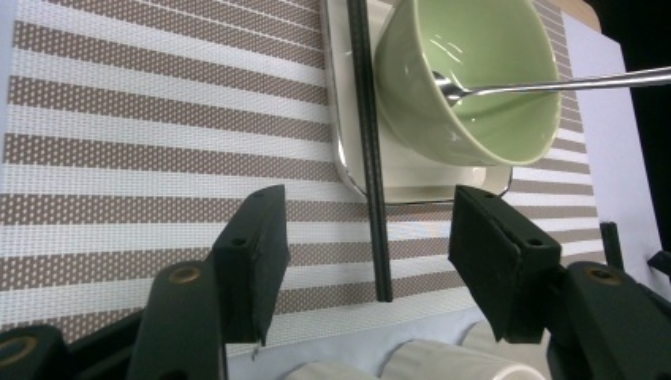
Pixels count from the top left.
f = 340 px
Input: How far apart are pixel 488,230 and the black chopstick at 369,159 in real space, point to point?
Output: 10.4 cm
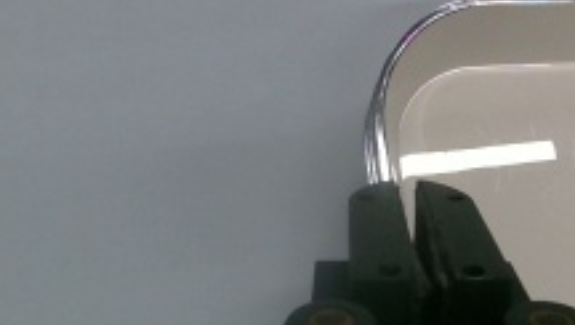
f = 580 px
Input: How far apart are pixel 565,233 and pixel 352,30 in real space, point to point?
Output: 7.9 cm
